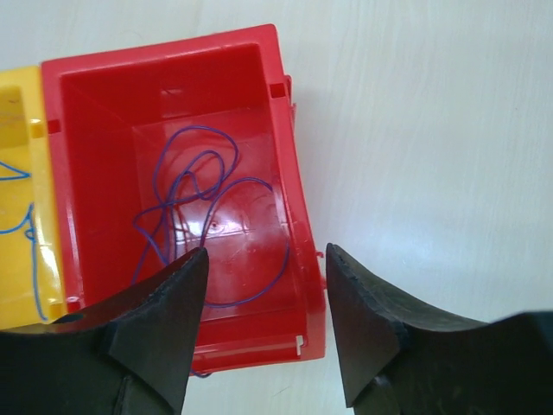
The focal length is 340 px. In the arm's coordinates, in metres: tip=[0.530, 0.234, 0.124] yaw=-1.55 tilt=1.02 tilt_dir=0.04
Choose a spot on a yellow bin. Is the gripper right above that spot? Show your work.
Yellow bin: at (31, 284)
Spot straight below the gripper: (274, 256)
Gap right in the image ~ -0.171 m
Gap up in the image ~ -0.018 m
Image right, in the arm's axes = (cos(yaw), sin(yaw)) = (cos(-1.55), sin(-1.55)) = (0.021, -1.000)
Image up, in the arm's axes = (-sin(yaw), cos(yaw)) = (1.000, 0.021)
Move = gap right * image right + gap up * image up = -0.171 * (0.021, -1.000) + (-0.018) * (1.000, 0.021) = (-0.022, 0.171) m
Goal = tip + move = (0.530, 0.234) + (-0.022, 0.171) = (0.508, 0.405) m
Length of the move = sqrt((-0.022)**2 + 0.171**2) = 0.172 m
Lined up (within 0.02 m)? 0.172 >= 0.02, so no
